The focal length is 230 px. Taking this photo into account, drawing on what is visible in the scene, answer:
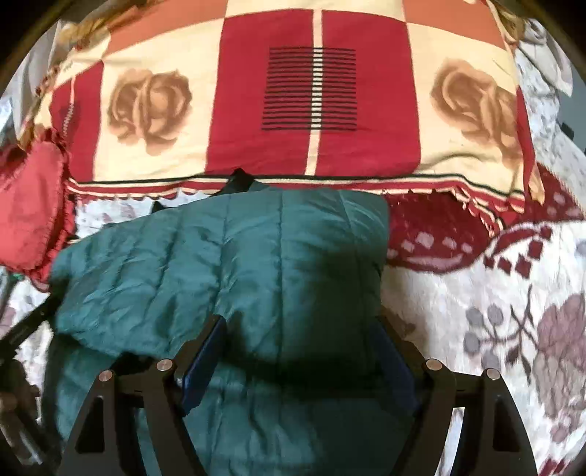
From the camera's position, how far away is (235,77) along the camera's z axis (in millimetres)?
224

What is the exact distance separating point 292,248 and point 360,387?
0.10 meters

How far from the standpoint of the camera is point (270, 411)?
4.54 inches

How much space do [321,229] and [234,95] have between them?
23.1cm

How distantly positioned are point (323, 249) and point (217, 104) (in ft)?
0.83

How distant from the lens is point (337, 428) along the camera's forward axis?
10.3cm

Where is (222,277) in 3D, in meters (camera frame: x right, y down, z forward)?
(-0.050, 0.012, 0.151)

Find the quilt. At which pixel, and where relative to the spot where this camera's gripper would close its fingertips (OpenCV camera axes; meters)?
[311,92], offset (0.020, -0.248, 0.099)

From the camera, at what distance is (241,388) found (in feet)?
0.42

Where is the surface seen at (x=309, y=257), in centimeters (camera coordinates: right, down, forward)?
(0.9, -0.1, 15.0)

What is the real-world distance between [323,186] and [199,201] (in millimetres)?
154

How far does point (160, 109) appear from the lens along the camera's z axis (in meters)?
0.24

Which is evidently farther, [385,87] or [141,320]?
[385,87]

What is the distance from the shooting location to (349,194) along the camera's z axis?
0.650 ft

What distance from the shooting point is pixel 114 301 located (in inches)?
5.99

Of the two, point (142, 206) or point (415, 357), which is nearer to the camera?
point (415, 357)

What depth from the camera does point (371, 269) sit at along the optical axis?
153mm

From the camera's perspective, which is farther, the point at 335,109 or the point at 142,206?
the point at 142,206
